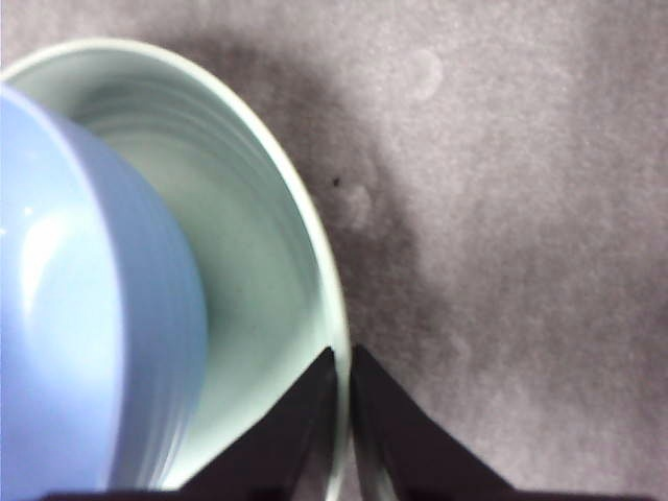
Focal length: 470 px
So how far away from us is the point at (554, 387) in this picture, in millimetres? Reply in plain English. The distance from the camera to the point at (554, 387) is 119 millimetres.
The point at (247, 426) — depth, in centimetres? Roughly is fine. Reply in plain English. The point at (247, 426) has a depth from the camera of 15 centimetres.
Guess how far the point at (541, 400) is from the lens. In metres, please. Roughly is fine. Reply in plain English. Measured from the camera, the point at (541, 400) is 0.12 metres away.
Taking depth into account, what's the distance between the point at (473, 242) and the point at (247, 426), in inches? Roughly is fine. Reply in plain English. The distance from the point at (473, 242) to the point at (247, 426) is 3 inches.
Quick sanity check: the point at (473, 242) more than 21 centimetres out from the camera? no
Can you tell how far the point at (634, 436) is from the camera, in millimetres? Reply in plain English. Looking through the camera, the point at (634, 436) is about 112 millimetres away.
